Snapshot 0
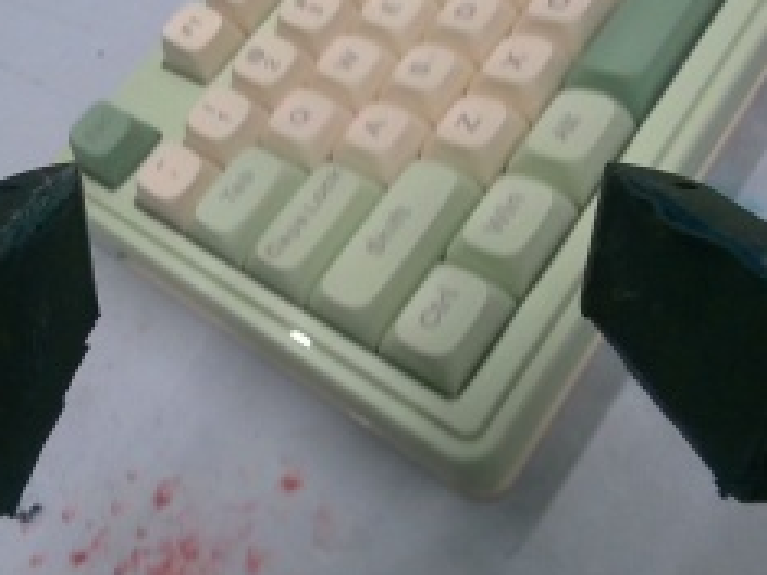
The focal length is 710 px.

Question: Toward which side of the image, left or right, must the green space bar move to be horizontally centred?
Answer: left

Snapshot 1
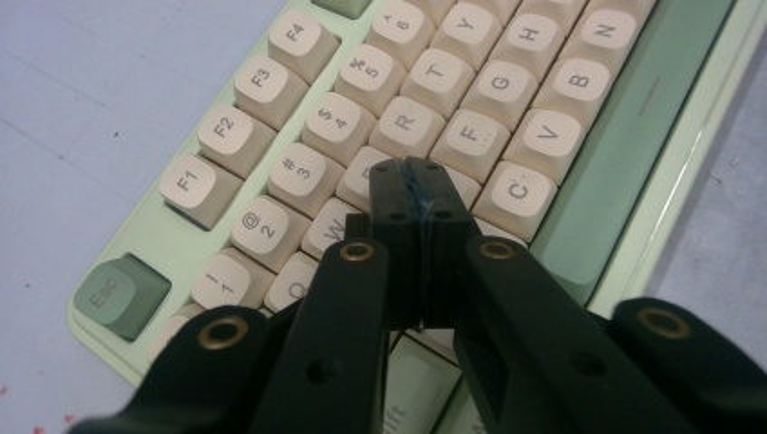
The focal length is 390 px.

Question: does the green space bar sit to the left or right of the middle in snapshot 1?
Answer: right

